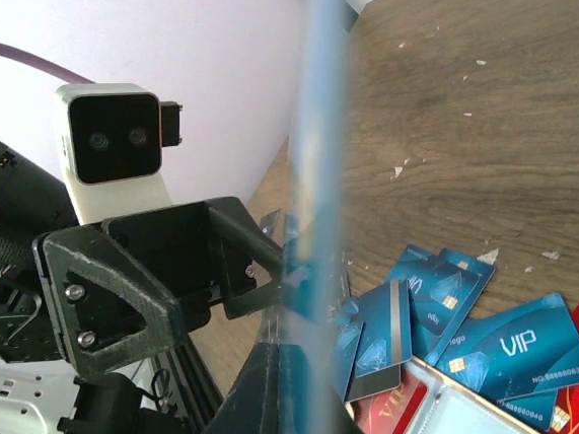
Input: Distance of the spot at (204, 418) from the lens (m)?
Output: I'd say 0.490 m.
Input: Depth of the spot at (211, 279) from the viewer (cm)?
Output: The depth is 21.8 cm.
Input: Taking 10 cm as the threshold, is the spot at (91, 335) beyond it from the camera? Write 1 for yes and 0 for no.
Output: 1
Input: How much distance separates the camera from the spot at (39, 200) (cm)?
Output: About 22.9 cm.
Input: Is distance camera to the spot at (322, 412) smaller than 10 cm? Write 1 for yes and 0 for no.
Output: 1
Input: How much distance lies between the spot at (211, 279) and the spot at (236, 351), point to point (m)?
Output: That's roughly 0.319 m.
